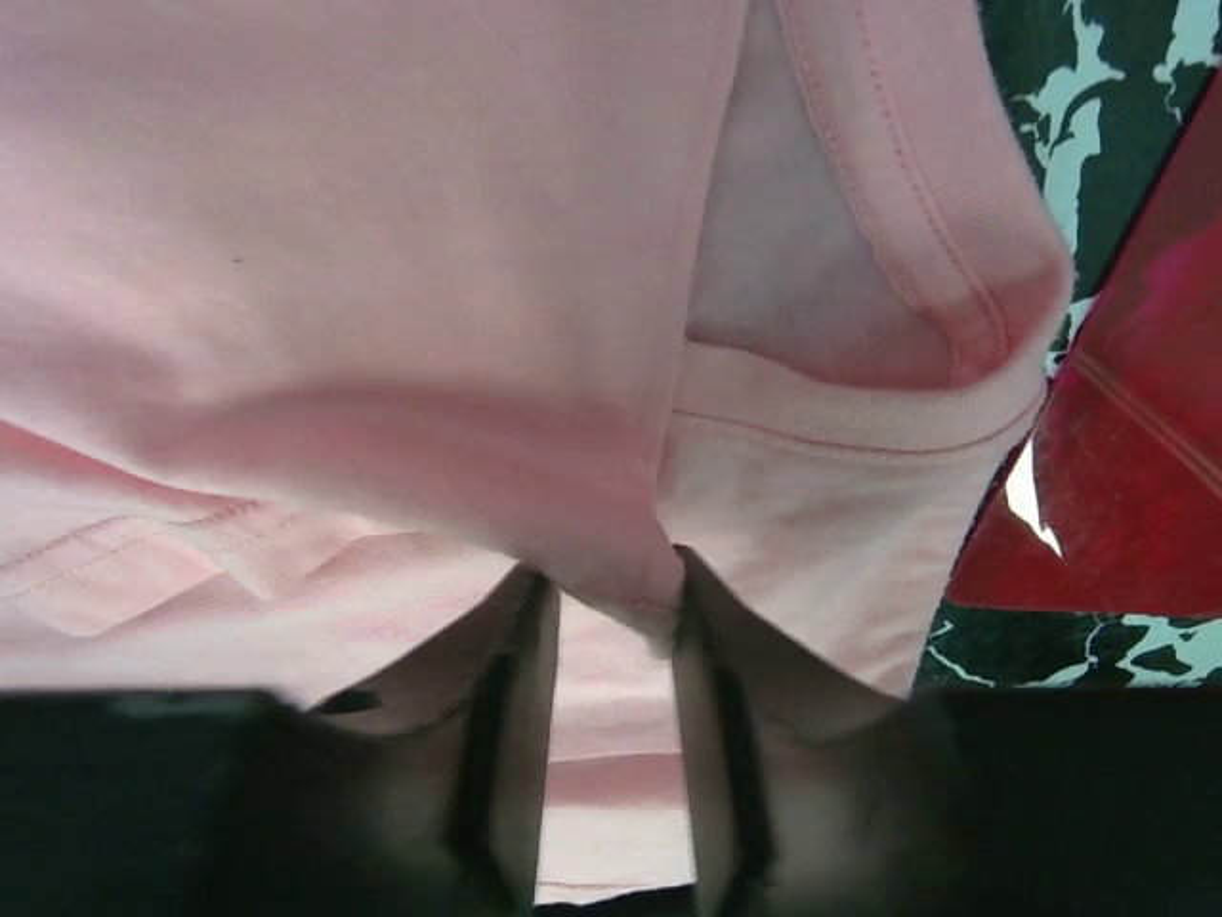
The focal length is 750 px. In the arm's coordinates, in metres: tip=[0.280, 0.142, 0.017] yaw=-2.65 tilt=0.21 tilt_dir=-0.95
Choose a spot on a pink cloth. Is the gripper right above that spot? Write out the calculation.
Pink cloth: pixel (396, 297)
Where the gripper would land: (609, 564)
Error right in the image ≈ -0.034 m
Error up in the image ≈ 0.056 m
Image right, in the arm's axes = (cos(yaw), sin(yaw)) = (cos(-2.65), sin(-2.65)) = (-0.882, -0.472)
Image up, in the arm's axes = (-sin(yaw), cos(yaw)) = (0.472, -0.882)
Move = error right · image right + error up · image up = -0.034 · (-0.882, -0.472) + 0.056 · (0.472, -0.882) = (0.056, -0.033) m
Goal = tip + move = (0.280, 0.142) + (0.056, -0.033) = (0.336, 0.109) m
Length of the move = √(0.056² + (-0.033)²) = 0.065 m
Lined up (within 0.02 m)? 0.065 ≥ 0.02, so no
